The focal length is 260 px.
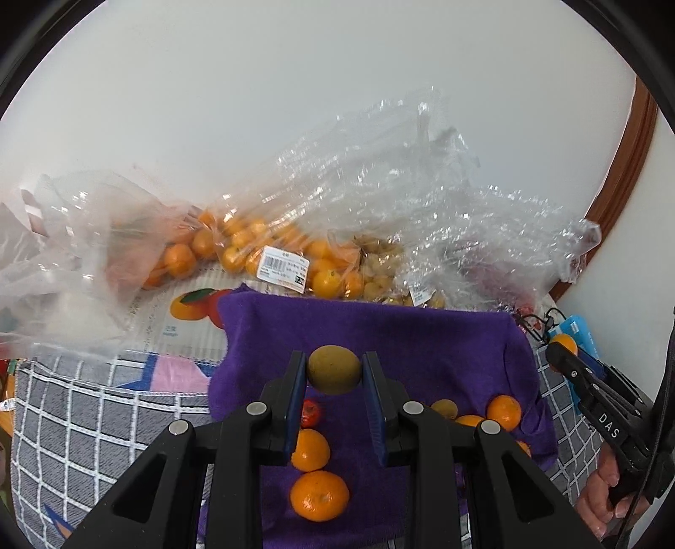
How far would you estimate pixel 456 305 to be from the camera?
283 millimetres

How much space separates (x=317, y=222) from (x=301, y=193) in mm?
37

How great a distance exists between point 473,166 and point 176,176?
397 millimetres

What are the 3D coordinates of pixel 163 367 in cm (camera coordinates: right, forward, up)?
(-15.4, 19.1, -6.6)

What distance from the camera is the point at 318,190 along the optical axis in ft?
0.813

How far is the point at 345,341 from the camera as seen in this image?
0.246 metres

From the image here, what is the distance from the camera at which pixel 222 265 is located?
276 millimetres

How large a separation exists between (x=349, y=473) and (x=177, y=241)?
0.946 feet

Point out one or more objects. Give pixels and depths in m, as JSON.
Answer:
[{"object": "purple cloth", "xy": [422, 338], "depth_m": 0.268}, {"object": "small red fruit", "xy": [311, 413], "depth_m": 0.182}, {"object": "green-brown round fruit", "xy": [334, 368], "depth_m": 0.110}]

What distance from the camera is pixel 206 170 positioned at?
0.878 ft

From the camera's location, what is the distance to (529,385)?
232 mm

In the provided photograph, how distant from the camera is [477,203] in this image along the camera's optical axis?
0.766 ft

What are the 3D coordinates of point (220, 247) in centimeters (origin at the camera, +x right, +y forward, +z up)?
(-13.0, 27.5, 5.3)

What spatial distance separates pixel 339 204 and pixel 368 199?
33 millimetres

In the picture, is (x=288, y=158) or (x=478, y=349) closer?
(x=288, y=158)

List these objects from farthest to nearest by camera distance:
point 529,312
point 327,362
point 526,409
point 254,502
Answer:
point 529,312
point 526,409
point 327,362
point 254,502

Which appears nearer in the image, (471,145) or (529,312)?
(471,145)

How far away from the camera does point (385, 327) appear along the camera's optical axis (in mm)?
256
